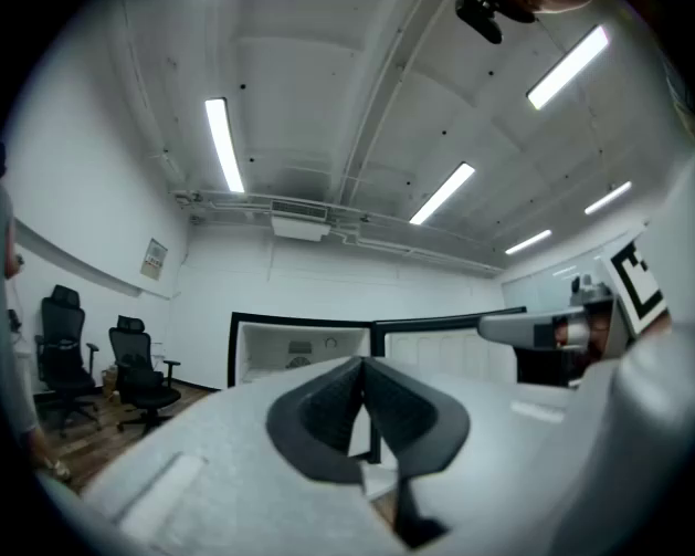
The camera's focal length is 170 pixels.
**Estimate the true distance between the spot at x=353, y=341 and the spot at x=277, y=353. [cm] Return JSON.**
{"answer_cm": 29}

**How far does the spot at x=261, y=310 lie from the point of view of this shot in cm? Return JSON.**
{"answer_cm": 258}

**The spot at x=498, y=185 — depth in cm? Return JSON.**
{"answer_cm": 212}

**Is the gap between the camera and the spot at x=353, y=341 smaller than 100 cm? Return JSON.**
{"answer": true}

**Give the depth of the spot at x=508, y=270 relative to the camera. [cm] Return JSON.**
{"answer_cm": 382}

